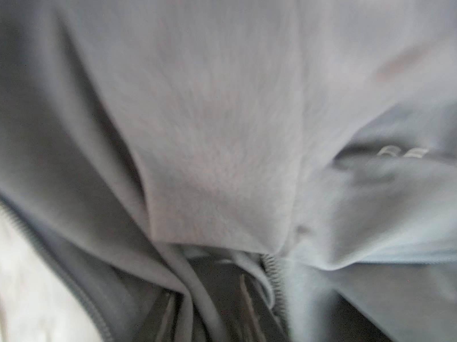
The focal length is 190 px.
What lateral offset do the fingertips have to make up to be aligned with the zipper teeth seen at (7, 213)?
Roughly 8.7cm left.
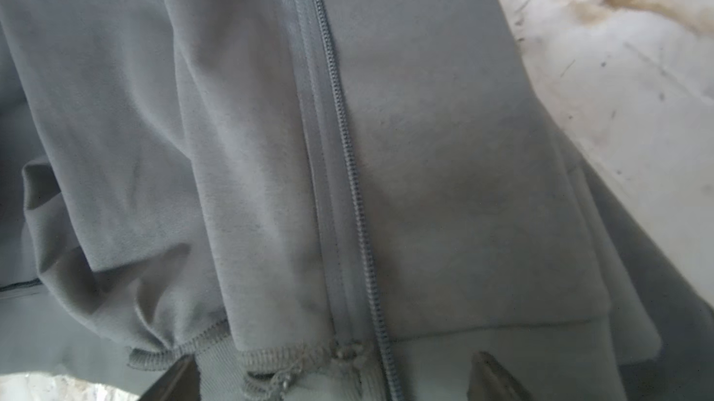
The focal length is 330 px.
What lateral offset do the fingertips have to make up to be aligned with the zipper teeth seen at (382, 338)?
Roughly 1.9cm right.
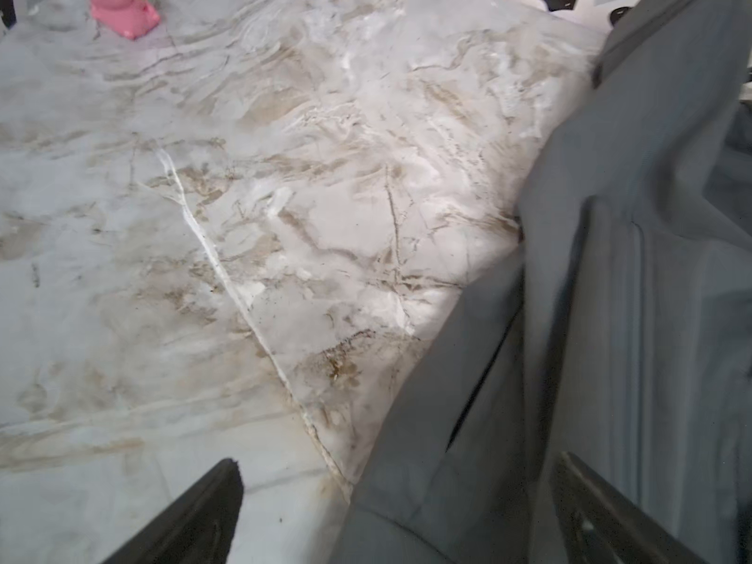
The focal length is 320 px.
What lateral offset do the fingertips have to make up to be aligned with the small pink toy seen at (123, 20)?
Roughly 22.1cm left.
